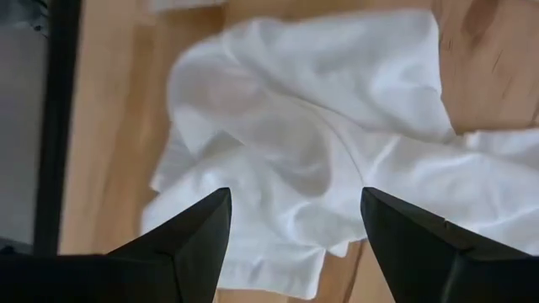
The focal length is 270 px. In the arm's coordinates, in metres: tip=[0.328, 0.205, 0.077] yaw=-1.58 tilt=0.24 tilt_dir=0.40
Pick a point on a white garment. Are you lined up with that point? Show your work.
White garment: pixel (320, 144)
Where the gripper would land: (296, 163)
Error right in the picture ~ 0.016 m
Error up in the picture ~ 0.013 m
Picture right, in the arm's axes = (cos(yaw), sin(yaw)) = (cos(-1.58), sin(-1.58)) = (-0.009, -1.000)
Picture up, in the arm's axes = (-sin(yaw), cos(yaw)) = (1.000, -0.009)
Move = error right * picture right + error up * picture up = 0.016 * (-0.009, -1.000) + 0.013 * (1.000, -0.009) = (0.013, -0.016) m
Goal = tip + move = (0.328, 0.205) + (0.013, -0.016) = (0.341, 0.189) m
Distance to move = sqrt(0.013**2 + (-0.016)**2) = 0.021 m
Lined up (within 0.02 m)? 0.021 >= 0.02, so no
